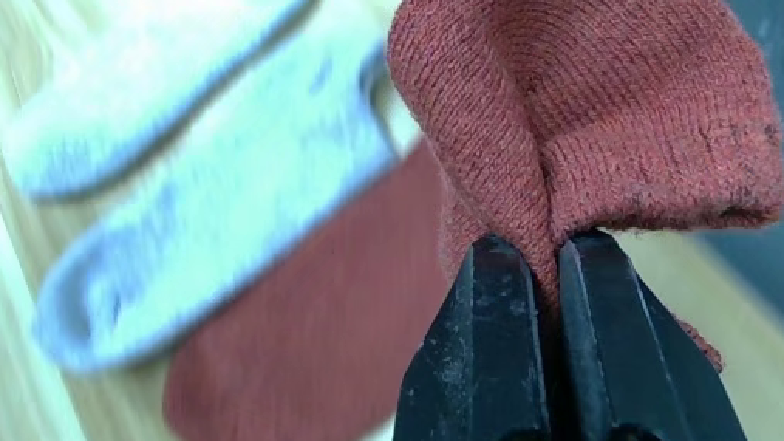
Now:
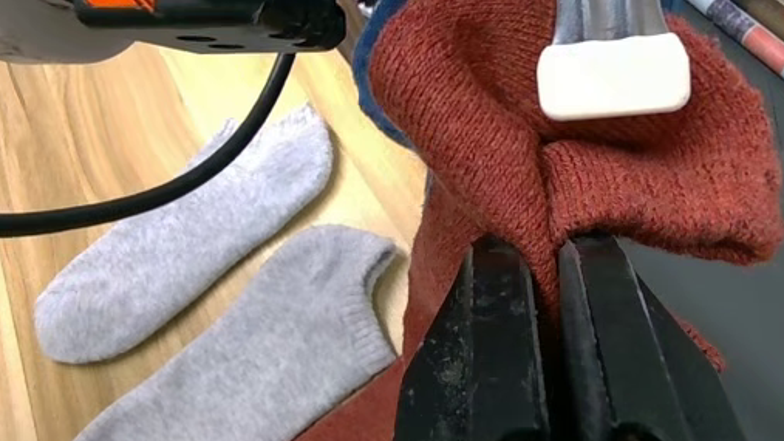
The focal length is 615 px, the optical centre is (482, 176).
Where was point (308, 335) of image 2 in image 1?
[304, 143]
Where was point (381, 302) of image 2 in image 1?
[380, 108]
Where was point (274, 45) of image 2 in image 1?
moved
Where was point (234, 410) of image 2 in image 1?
[230, 222]
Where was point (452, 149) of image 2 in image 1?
moved
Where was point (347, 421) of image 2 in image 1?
[353, 222]
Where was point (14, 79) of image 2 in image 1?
out of view
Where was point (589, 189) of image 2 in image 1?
moved
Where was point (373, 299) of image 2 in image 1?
[371, 100]
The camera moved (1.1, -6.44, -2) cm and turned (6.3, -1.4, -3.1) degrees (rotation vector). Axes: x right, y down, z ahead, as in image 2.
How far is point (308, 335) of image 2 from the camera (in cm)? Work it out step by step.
Match in image 1: (304, 143)
Lens distortion: small
With the camera's turn undone = (304, 143) rotated by (-6.3, 1.4, 3.1) degrees = (320, 202)
Shift in y = 202 − 335 = -133 px
Pixels from centre = 202 − 176 = 26 px
Depth = (focal length × move down − pixels from centre × move ahead) ÷ shift = (615 × (-6.44) − 26 × (-2)) ÷ (-133) = (-3960.6 − (-52)) ÷ (-133) = -3908.6 ÷ (-133) = 29.4 cm
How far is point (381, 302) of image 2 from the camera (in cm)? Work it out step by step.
Match in image 1: (380, 108)
Lens distortion: small
With the camera's turn undone = (380, 108) rotated by (-6.3, 1.4, 3.1) degrees = (398, 171)
Shift in y = 171 − 302 = -131 px
Pixels from centre = 171 − 176 = -5 px
Depth = (focal length × move down − pixels from centre × move ahead) ÷ shift = (615 × (-6.44) − (-5) × (-2)) ÷ (-131) = (-3960.6 − 10) ÷ (-131) = -3970.6 ÷ (-131) = 30.3 cm
